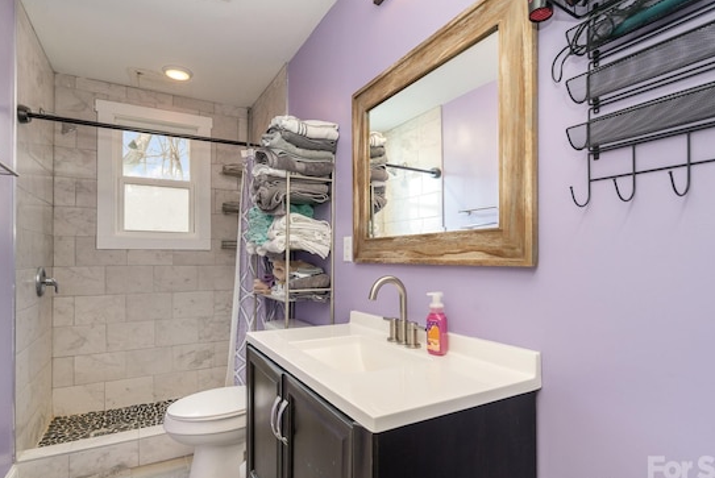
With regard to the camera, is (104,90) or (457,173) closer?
(457,173)

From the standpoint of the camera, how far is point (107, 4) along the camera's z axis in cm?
204

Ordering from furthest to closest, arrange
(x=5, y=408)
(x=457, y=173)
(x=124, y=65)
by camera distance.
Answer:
1. (x=124, y=65)
2. (x=5, y=408)
3. (x=457, y=173)

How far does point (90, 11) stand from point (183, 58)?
1.77ft

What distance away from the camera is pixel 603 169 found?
82 cm

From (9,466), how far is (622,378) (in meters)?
2.61

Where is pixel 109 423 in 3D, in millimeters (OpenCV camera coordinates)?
(-1626, 1214, 2550)

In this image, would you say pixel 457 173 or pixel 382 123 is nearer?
pixel 457 173

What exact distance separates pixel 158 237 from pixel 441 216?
99.6 inches

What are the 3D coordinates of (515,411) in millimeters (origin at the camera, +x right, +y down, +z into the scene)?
(366, 400, 889)

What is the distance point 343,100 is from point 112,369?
2537 millimetres

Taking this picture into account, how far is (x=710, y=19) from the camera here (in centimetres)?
68

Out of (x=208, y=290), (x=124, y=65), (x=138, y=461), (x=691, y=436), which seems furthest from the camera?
(x=208, y=290)

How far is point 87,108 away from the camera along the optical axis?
2860 mm

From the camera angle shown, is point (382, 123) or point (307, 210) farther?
point (307, 210)

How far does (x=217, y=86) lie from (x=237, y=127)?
47 cm

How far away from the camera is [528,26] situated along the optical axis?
3.19 feet

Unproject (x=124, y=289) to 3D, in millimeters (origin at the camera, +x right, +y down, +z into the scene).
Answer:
(-1722, 373, 2902)

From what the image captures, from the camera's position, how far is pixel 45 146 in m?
2.55

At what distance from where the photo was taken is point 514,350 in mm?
982

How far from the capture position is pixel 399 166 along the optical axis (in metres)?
1.46

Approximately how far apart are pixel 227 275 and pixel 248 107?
145 cm

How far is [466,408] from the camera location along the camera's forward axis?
0.81 metres
